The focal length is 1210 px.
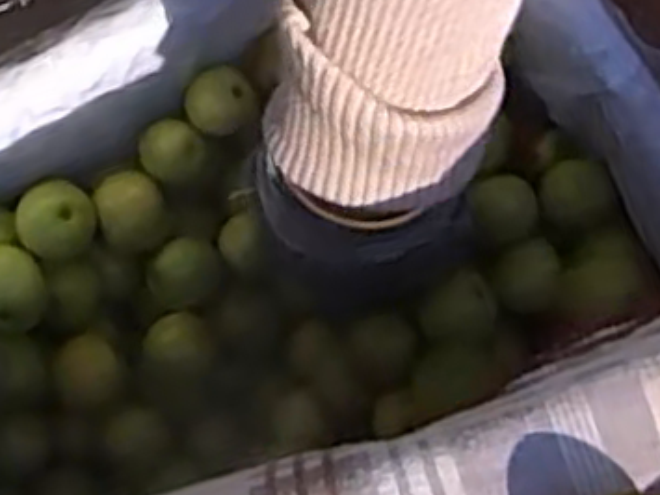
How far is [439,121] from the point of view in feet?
1.188

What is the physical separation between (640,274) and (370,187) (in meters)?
0.166

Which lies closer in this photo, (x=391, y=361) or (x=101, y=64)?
(x=101, y=64)

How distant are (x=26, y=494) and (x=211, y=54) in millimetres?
212

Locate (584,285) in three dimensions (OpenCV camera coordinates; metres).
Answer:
(0.105, 0.015, 0.504)

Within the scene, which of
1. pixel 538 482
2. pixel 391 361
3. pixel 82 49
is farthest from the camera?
pixel 391 361

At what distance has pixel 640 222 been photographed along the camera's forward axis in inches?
19.12

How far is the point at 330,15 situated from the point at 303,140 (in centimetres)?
4.7

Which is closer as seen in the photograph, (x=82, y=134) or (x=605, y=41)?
(x=605, y=41)

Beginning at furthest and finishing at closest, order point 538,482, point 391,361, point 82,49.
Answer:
point 391,361
point 82,49
point 538,482

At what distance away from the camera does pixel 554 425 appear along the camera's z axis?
0.292m

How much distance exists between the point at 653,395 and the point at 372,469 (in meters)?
0.069

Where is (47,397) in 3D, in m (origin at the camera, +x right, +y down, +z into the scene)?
(-0.120, 0.063, 0.521)

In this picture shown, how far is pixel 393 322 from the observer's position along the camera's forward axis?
52.5 cm

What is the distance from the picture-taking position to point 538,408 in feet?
0.963

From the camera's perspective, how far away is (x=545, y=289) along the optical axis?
508 mm

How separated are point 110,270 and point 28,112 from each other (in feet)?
0.346

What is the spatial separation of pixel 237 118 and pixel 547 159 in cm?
13.5

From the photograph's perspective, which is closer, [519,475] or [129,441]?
[519,475]

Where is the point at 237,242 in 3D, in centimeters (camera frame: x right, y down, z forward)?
(-4.2, -0.2, 54.3)

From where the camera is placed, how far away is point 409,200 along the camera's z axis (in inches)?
15.28

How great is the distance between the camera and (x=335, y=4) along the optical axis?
1.112 ft

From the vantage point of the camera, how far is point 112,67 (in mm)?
476
